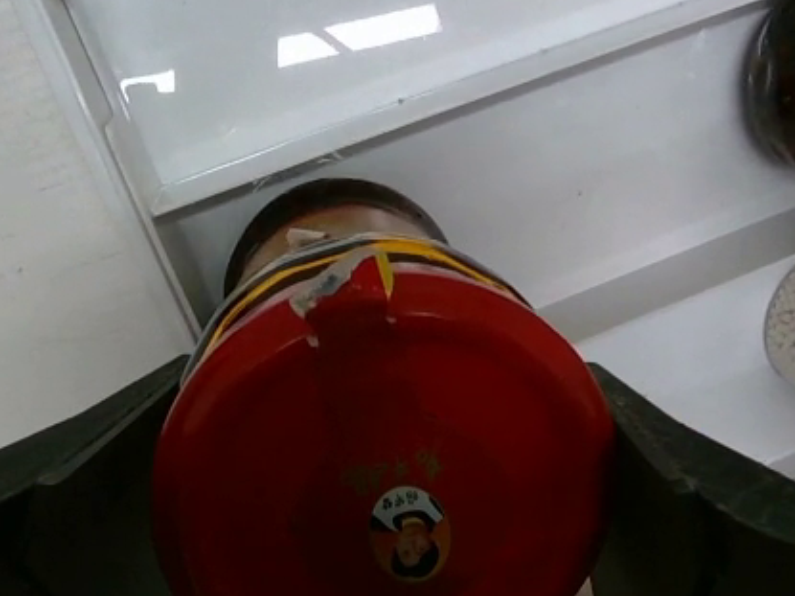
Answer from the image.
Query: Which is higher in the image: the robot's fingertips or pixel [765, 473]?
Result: The robot's fingertips
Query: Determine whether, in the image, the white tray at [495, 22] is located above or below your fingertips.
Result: Above
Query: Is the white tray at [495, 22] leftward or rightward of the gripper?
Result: Right
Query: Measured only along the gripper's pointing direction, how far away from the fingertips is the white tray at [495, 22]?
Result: Around 12.2 centimeters
